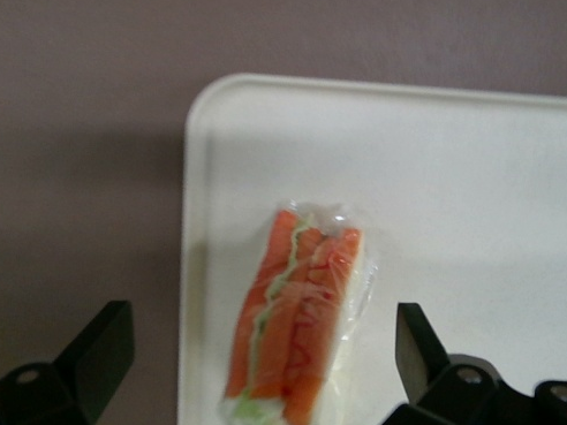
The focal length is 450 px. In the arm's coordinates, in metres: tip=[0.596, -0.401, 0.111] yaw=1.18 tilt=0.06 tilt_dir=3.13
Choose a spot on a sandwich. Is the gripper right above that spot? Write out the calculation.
Sandwich: at (299, 333)
Where the gripper would land: (282, 244)
Offset right in the image: about 0.010 m
Offset up in the image: about -0.024 m
Image right, in the arm's axes = (cos(yaw), sin(yaw)) = (cos(1.18), sin(1.18)) = (0.381, 0.925)
Image up, in the arm's axes = (-sin(yaw), cos(yaw)) = (-0.925, 0.381)
Move = offset right * image right + offset up * image up = 0.010 * (0.381, 0.925) + (-0.024) * (-0.925, 0.381) = (0.026, 0.000) m
Target = tip + move = (0.596, -0.401) + (0.026, 0.000) = (0.622, -0.401) m
Distance to move = sqrt(0.026^2 + 0.000^2) = 0.026 m
Lined up (within 0.02 m)? 0.026 >= 0.02, so no
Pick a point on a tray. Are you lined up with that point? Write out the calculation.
Tray: at (506, 218)
Where the gripper would land: (282, 244)
Offset right in the image: about 0.133 m
Offset up in the image: about 0.008 m
Image right, in the arm's axes = (cos(yaw), sin(yaw)) = (cos(1.18), sin(1.18)) = (0.381, 0.925)
Image up, in the arm's axes = (-sin(yaw), cos(yaw)) = (-0.925, 0.381)
Move = offset right * image right + offset up * image up = 0.133 * (0.381, 0.925) + 0.008 * (-0.925, 0.381) = (0.043, 0.126) m
Target = tip + move = (0.596, -0.401) + (0.043, 0.126) = (0.639, -0.275) m
Distance to move = sqrt(0.043^2 + 0.126^2) = 0.133 m
Lined up (within 0.02 m)? 0.133 >= 0.02, so no
